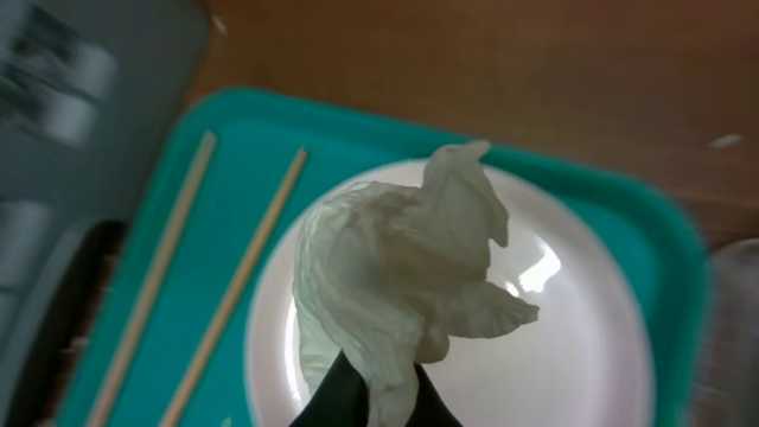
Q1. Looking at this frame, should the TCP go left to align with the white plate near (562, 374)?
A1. no

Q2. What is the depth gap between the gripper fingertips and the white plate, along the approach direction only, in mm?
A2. 62 mm

